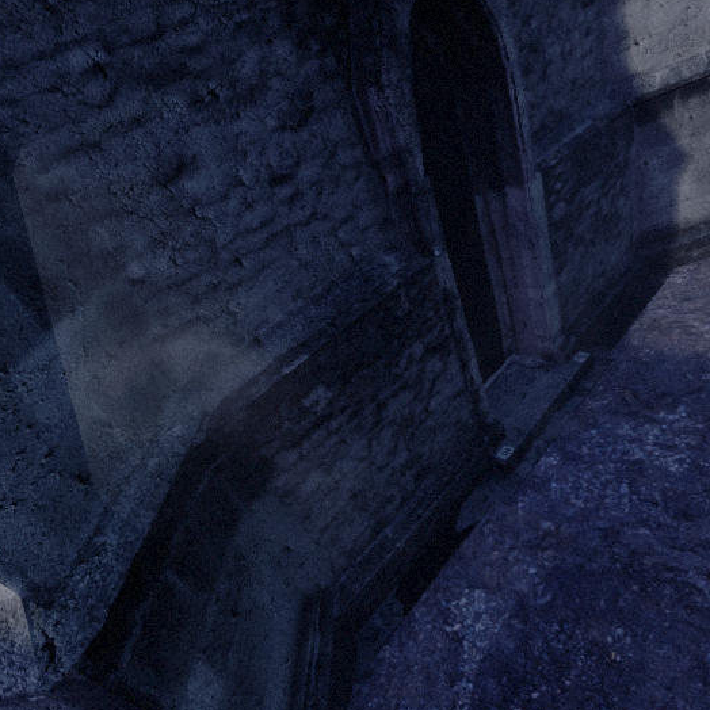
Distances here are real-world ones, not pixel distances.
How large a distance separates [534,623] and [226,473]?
2608mm

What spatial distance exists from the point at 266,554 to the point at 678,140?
670 centimetres

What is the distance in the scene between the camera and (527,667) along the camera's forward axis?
3.04 meters

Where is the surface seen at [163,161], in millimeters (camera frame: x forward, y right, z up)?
(2402, -1047, 1047)

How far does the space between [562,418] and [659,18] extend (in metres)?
4.59

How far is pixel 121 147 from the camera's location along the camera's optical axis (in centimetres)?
226

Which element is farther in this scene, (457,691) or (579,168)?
(579,168)

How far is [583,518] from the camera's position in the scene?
3.79 metres

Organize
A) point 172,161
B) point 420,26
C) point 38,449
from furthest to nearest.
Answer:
point 420,26 → point 172,161 → point 38,449

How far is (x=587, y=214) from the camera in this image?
16.7ft

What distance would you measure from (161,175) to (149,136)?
192 millimetres

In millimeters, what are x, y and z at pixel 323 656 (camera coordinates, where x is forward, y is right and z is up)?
(3172, -240, -2273)

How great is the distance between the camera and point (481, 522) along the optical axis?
4.10 meters

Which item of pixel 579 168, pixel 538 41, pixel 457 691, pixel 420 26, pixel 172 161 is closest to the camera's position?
pixel 172 161

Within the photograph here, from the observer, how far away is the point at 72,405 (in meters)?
1.97

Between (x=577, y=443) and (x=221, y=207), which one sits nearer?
(x=221, y=207)

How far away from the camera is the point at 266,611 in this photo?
280cm

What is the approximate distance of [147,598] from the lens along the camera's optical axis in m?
1.92

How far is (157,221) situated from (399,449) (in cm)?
250

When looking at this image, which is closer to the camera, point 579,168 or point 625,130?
point 579,168

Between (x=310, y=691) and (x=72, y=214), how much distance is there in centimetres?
338

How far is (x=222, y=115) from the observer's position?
2564 millimetres

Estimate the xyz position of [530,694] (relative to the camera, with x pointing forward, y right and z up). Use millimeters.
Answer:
(2913, 1212, -2350)
